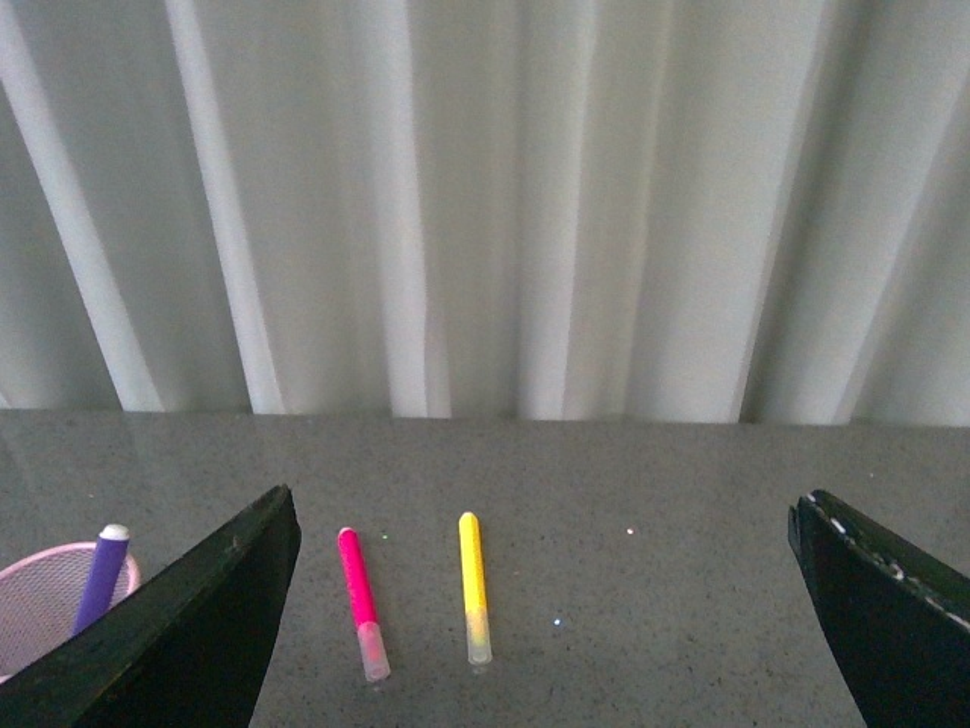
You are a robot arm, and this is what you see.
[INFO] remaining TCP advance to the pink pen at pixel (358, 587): 22.1 centimetres
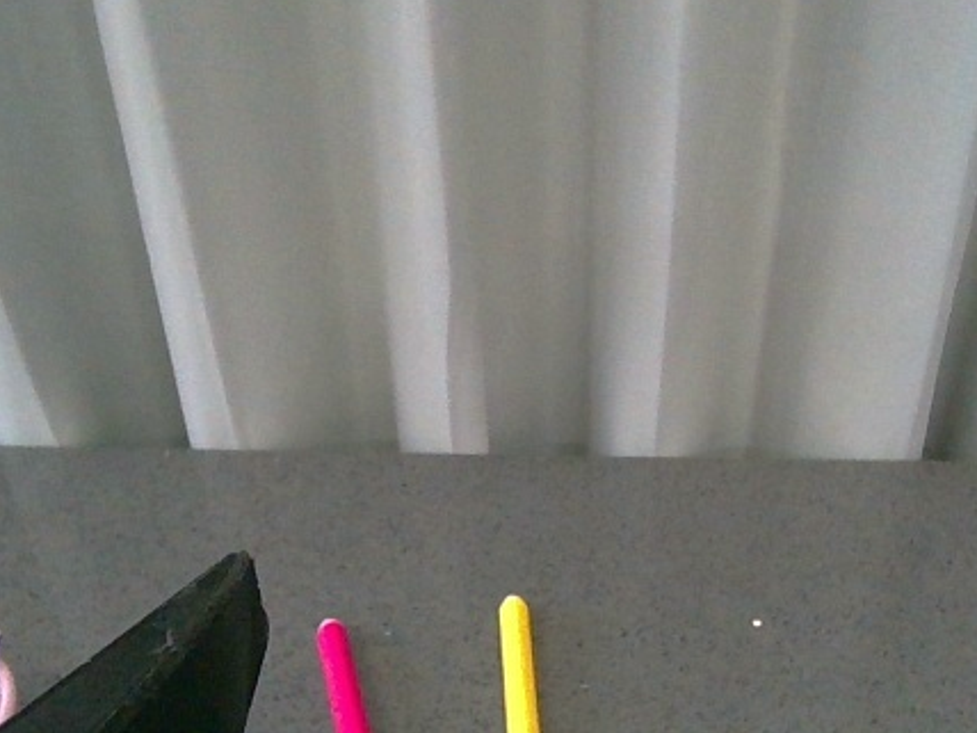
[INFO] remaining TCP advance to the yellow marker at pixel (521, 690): 23.1 centimetres
